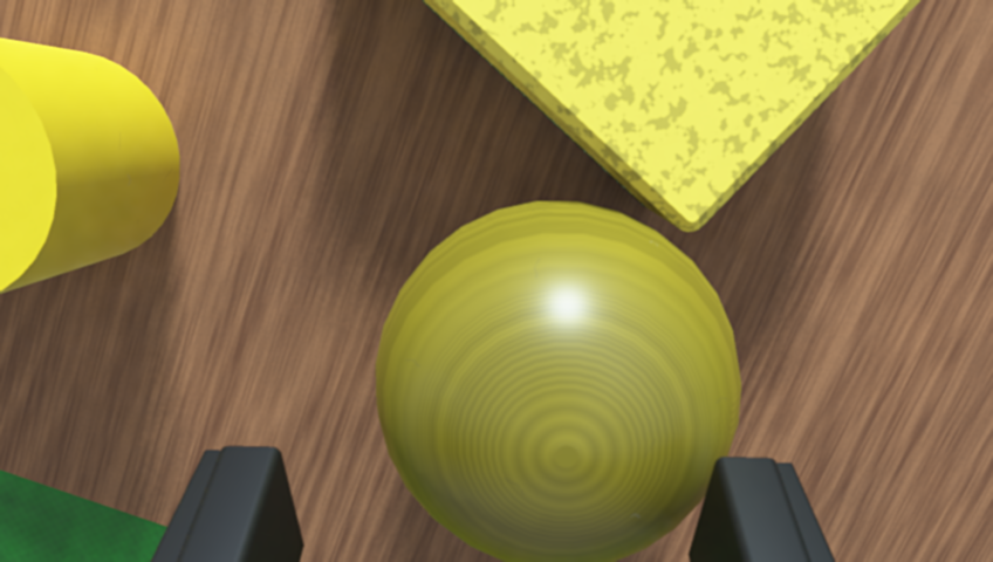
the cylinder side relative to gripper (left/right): Left
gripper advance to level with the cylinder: 4 cm
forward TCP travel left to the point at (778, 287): 6 cm
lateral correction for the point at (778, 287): Right
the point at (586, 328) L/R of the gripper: Right
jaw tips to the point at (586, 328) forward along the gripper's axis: 1 cm
